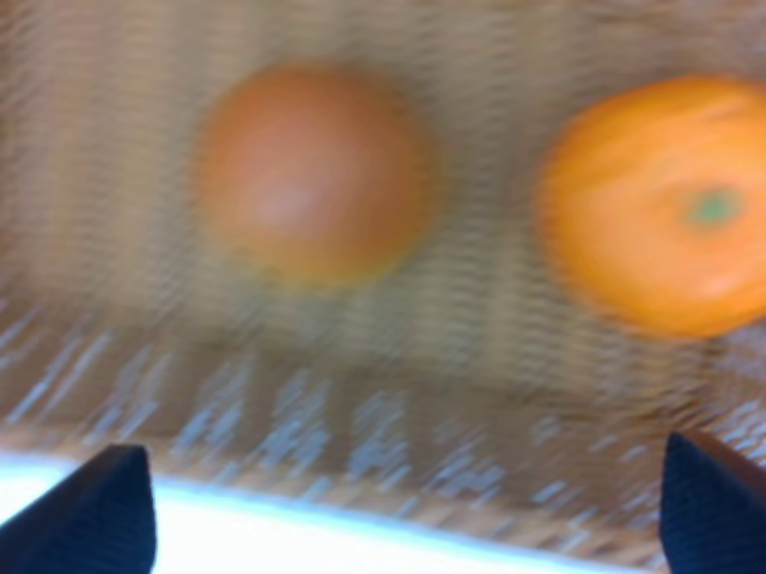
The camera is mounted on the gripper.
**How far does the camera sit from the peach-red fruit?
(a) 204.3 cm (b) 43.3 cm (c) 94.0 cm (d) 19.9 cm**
(d)

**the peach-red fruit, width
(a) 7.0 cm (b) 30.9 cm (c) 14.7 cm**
(a)

